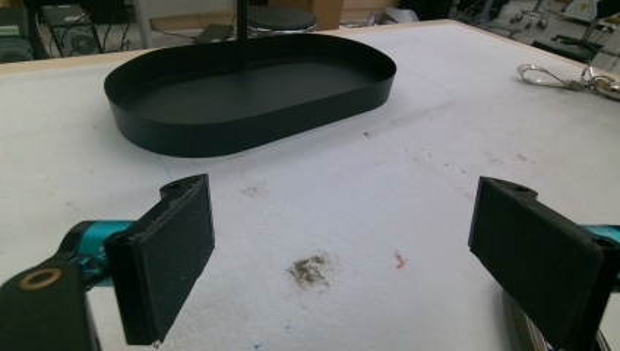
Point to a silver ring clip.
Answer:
[538,73]

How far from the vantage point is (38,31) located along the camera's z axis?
135.8cm

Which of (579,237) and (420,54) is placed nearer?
(579,237)

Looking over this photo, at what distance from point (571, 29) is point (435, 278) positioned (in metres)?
3.566

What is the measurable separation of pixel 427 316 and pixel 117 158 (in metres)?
0.233

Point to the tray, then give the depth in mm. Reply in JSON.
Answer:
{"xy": [182, 135], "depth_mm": 230}

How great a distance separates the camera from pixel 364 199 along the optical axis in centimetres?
22.9

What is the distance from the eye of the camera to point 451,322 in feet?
0.542

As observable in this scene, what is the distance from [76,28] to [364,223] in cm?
159.0

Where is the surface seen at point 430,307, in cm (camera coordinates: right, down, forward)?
(6.5, 7.1, 17.0)

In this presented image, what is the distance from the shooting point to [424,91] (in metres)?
0.386

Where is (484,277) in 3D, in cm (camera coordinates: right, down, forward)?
(10.4, 6.1, 18.9)

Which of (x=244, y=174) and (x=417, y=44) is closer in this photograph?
(x=244, y=174)

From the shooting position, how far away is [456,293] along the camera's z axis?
178 mm

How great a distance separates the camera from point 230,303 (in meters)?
0.160

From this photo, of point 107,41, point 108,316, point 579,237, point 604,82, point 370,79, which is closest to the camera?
point 579,237

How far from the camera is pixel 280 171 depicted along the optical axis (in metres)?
0.242

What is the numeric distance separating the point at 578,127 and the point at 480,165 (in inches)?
7.07

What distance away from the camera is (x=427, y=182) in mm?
252
